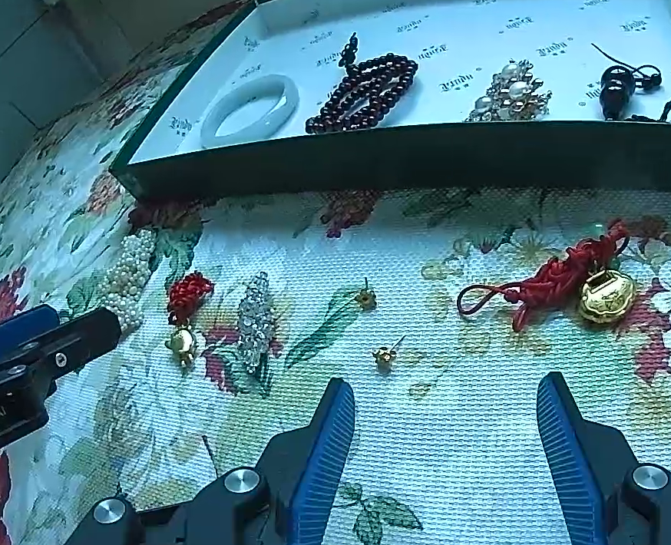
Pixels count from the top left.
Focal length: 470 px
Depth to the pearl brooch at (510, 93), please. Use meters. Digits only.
0.183
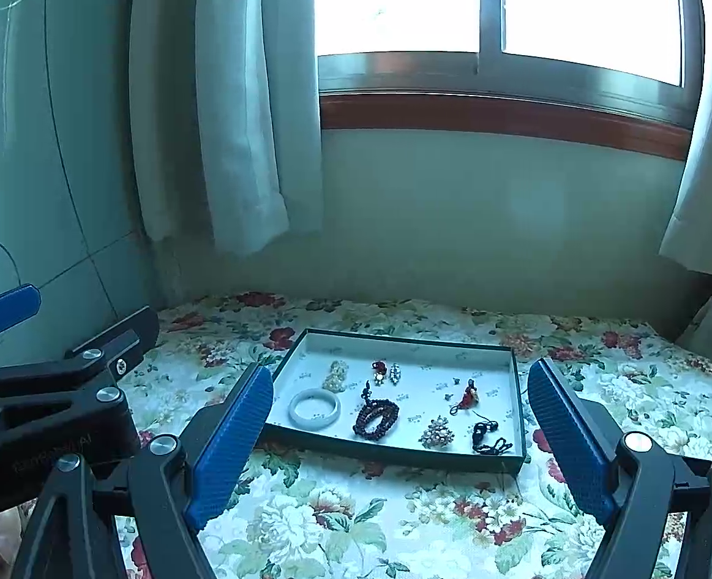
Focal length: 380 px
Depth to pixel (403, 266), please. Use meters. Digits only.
0.787
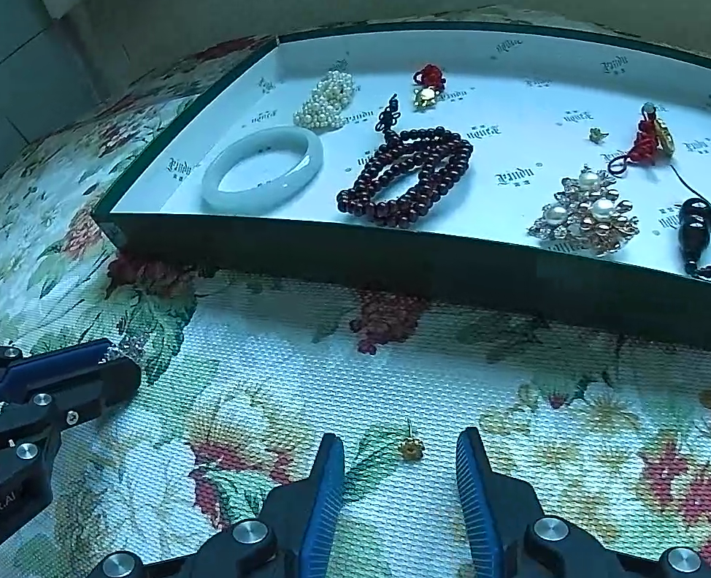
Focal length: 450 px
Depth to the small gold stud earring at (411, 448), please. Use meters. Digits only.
0.129
